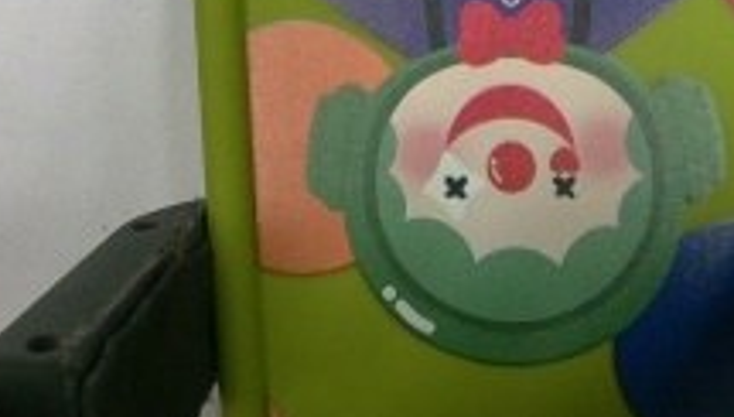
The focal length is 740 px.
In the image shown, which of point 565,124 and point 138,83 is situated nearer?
point 565,124

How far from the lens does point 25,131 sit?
4.29 inches

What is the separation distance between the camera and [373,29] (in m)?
0.08

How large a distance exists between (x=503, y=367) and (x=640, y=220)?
22 mm

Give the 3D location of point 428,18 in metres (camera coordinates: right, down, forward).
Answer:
(0.007, -0.020, 0.076)

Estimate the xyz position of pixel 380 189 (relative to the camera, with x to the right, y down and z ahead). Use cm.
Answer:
(0.2, -0.2, 8.0)

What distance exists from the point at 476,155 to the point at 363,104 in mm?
13

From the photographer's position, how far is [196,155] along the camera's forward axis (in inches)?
4.16

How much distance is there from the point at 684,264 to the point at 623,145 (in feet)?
0.05

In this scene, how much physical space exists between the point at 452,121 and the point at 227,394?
0.131ft

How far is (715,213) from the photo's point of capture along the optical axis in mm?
75

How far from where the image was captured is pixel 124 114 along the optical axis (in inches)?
4.19

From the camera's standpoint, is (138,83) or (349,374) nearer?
(349,374)

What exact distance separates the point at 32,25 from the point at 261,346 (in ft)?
0.19

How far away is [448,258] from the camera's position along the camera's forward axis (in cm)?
8.0

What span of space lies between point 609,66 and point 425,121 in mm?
20

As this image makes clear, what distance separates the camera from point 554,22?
0.244ft

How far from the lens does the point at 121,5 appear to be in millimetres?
104

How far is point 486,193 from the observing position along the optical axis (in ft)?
0.26

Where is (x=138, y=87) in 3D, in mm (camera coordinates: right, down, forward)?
(-31, -17, 106)

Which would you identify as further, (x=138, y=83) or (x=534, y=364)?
(x=138, y=83)
